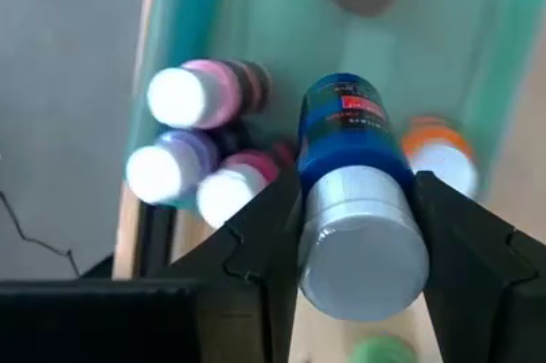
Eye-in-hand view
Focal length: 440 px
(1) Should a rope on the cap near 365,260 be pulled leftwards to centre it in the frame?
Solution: yes
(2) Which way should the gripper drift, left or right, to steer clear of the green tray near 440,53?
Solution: left
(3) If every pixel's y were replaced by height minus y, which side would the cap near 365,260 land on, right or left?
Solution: right
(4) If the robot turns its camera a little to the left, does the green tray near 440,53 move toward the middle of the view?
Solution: no
